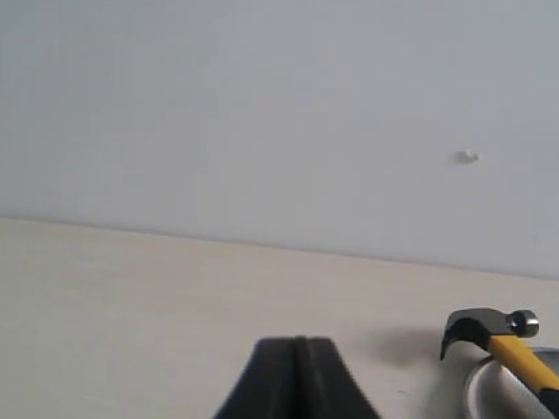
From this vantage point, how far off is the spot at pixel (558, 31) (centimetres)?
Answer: 61.3 cm
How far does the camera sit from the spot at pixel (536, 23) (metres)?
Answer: 0.613 m
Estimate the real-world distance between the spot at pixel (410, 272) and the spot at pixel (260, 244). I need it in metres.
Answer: 0.166 m
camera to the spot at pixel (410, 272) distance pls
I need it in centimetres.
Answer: 69.3 cm
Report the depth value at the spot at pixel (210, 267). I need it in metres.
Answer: 0.670 m
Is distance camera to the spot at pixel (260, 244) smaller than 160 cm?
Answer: yes
